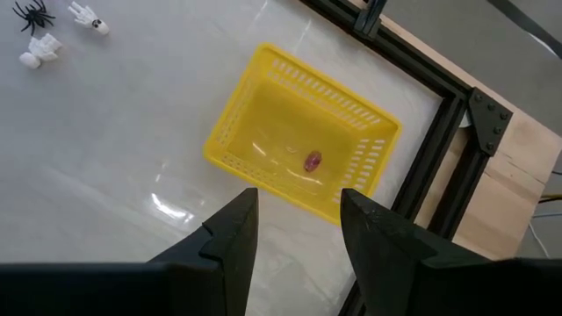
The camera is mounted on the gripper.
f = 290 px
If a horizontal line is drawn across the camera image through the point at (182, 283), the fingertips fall above it.
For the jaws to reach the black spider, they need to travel 235mm to the left, 84mm up and 192mm forward.
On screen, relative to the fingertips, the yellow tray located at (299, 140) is higher.
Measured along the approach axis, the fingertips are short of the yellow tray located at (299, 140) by 196mm.
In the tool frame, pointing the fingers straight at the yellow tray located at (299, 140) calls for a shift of 9mm to the right and 35mm down.
